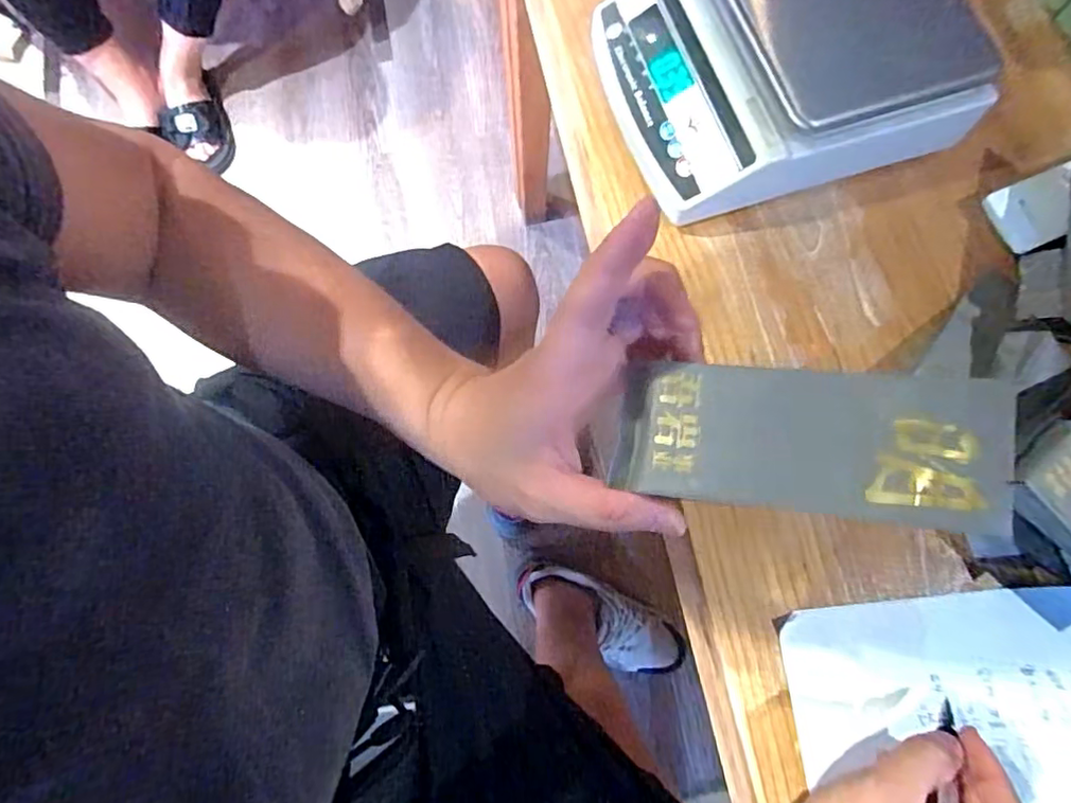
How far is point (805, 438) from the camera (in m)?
0.23
